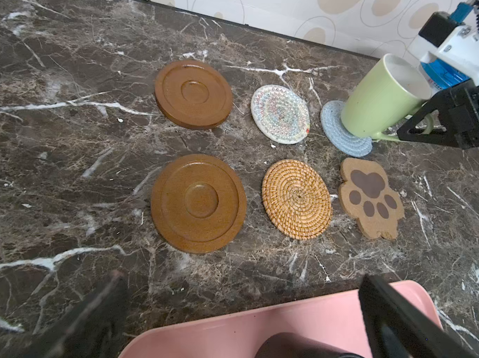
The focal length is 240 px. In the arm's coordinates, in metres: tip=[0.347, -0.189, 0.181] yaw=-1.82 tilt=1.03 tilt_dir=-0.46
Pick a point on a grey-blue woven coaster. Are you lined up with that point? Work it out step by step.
Grey-blue woven coaster: at (342, 135)
Going straight down, the gripper lands at: (185, 298)
Error right in the picture ~ 0.235 m
Error up in the picture ~ 0.228 m
Picture right, in the arm's axes = (cos(yaw), sin(yaw)) = (cos(-1.82), sin(-1.82)) = (-0.247, -0.969)
Picture up, in the arm's axes = (-sin(yaw), cos(yaw)) = (0.969, -0.247)
Move = error right * picture right + error up * picture up = 0.235 * (-0.247, -0.969) + 0.228 * (0.969, -0.247) = (0.163, -0.284) m
Target = tip + move = (0.347, -0.189) + (0.163, -0.284) = (0.510, -0.473) m
Distance to move = sqrt(0.163**2 + (-0.284)**2) = 0.327 m
Lined up (within 0.02 m)? 0.327 >= 0.02, so no
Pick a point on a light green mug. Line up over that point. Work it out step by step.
Light green mug: at (381, 103)
Going straight down, the gripper lands at: (185, 298)
Error right in the picture ~ 0.232 m
Error up in the picture ~ 0.223 m
Picture right, in the arm's axes = (cos(yaw), sin(yaw)) = (cos(-1.82), sin(-1.82)) = (-0.247, -0.969)
Picture up, in the arm's axes = (-sin(yaw), cos(yaw)) = (0.969, -0.247)
Move = error right * picture right + error up * picture up = 0.232 * (-0.247, -0.969) + 0.223 * (0.969, -0.247) = (0.159, -0.280) m
Target = tip + move = (0.347, -0.189) + (0.159, -0.280) = (0.506, -0.469) m
Distance to move = sqrt(0.159**2 + (-0.280)**2) = 0.322 m
Lined up before the move (within 0.02 m)? 0.322 >= 0.02, so no
